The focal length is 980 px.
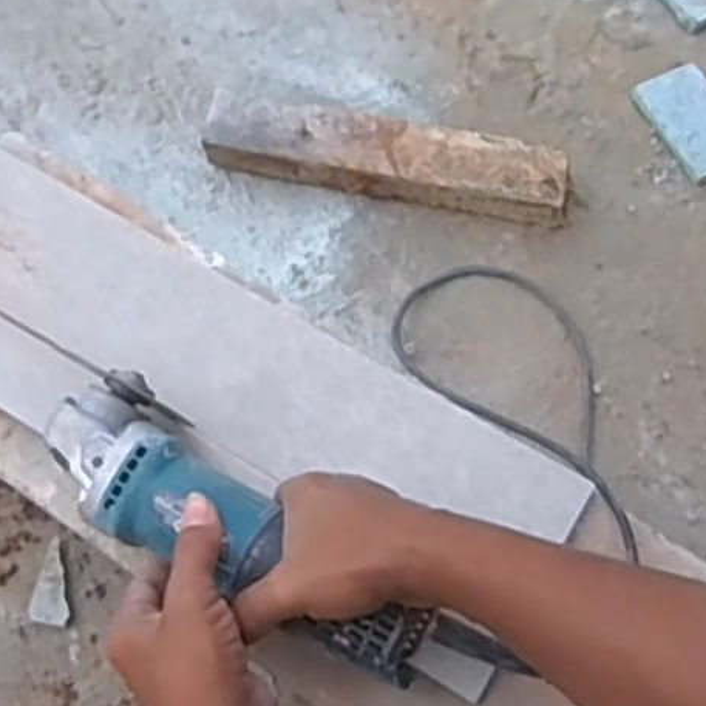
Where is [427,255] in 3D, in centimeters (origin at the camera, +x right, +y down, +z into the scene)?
(5.9, -7.6, 77.2)

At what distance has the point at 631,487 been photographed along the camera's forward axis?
0.69 m

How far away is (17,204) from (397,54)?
0.35 metres

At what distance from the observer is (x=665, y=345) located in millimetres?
729

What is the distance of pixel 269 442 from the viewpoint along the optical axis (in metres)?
0.61

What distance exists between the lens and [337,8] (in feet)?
2.86

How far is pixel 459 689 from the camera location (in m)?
0.55

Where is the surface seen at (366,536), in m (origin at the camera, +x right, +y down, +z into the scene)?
(0.007, 0.089, 0.468)

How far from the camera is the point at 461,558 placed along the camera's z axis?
0.43 metres

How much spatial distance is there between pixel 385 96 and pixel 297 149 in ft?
0.36

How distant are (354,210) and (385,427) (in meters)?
0.24

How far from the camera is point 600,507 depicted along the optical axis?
1.923ft

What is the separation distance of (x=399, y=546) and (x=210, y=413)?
20.6cm

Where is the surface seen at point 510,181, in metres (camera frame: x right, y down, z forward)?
(0.121, -0.130, 0.750)

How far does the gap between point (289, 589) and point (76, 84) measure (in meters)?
0.56

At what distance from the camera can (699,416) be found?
27.79 inches

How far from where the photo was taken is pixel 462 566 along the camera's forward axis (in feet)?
1.41
